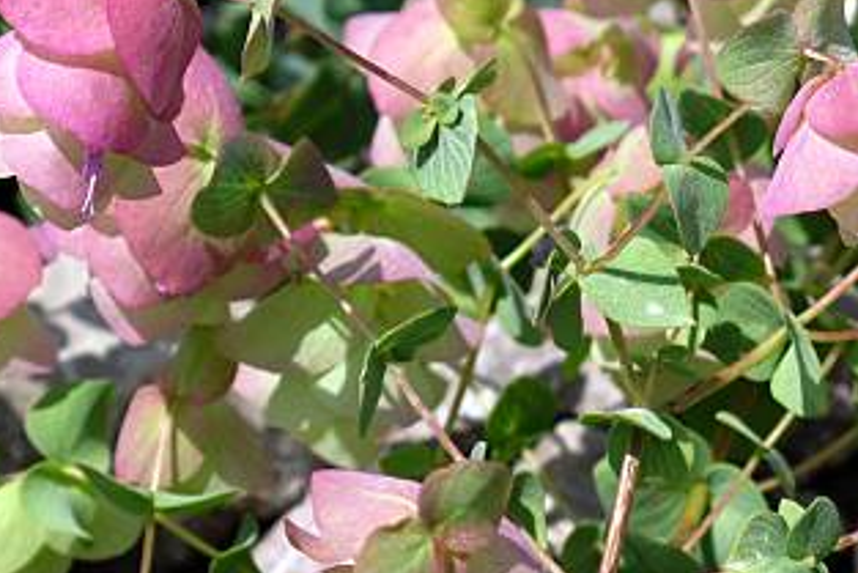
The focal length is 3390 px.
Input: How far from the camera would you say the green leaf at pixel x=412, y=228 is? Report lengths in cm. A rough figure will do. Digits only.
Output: 35
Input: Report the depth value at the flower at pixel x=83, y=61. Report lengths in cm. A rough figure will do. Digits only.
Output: 31
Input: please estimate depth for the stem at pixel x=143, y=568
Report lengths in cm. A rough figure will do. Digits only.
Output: 34
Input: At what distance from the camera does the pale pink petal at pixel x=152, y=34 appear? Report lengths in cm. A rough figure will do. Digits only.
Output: 30
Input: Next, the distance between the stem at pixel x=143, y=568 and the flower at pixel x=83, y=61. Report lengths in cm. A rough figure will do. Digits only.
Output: 6
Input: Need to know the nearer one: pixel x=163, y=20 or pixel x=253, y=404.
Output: pixel x=163, y=20
